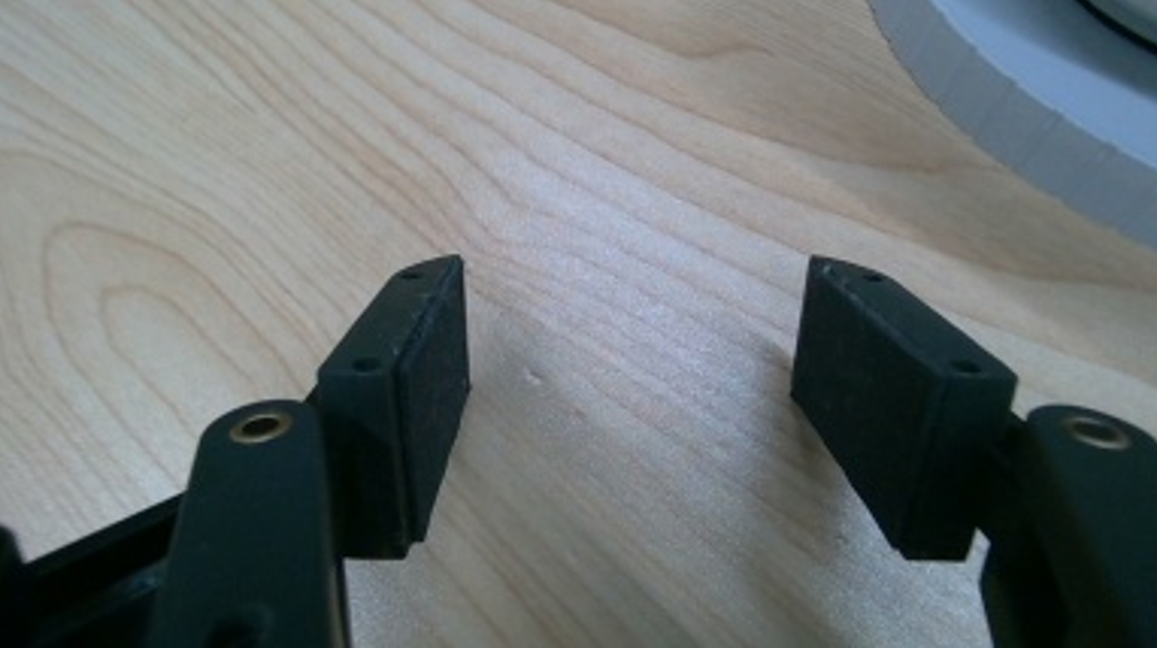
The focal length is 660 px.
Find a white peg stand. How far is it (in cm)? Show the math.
Pixel: (1088, 110)
Opposite edges: (981, 146), (1087, 13)
Size in pixels = √((1087 - 981)² + (146 - 13)²) = 170 px
Real size ≈ 3.3 cm
Depth = focal length × real size / size in pixels = 660 × 3.3 / 170 = 12.8 cm
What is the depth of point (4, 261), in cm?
12.4
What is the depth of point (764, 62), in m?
0.144
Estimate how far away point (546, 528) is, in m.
0.098
